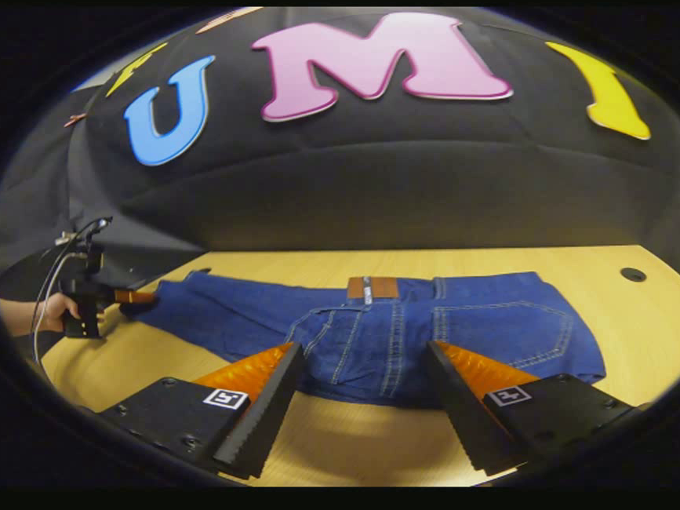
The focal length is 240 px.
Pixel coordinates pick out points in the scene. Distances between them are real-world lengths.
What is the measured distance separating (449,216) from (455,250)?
0.084m

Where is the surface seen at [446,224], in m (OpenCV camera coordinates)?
(0.176, -0.061, 0.365)

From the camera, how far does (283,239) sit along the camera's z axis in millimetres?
506

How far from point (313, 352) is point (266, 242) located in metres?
0.379

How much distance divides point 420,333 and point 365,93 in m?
0.343

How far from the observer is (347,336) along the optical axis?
8.63 inches

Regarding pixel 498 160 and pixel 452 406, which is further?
pixel 498 160

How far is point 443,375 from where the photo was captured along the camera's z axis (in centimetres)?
10.1

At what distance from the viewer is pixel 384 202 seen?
0.371m

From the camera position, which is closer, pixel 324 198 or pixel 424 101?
pixel 424 101

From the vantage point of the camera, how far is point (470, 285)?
0.258 m

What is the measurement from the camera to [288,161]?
0.361 meters

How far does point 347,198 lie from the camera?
386mm

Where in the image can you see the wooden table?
[656, 317]

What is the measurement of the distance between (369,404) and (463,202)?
0.334 meters

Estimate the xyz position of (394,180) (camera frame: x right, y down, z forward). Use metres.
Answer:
(0.081, -0.130, 0.337)

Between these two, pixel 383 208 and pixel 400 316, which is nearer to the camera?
pixel 400 316

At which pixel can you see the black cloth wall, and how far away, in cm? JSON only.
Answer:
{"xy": [405, 193], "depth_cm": 34.8}

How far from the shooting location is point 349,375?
0.177m
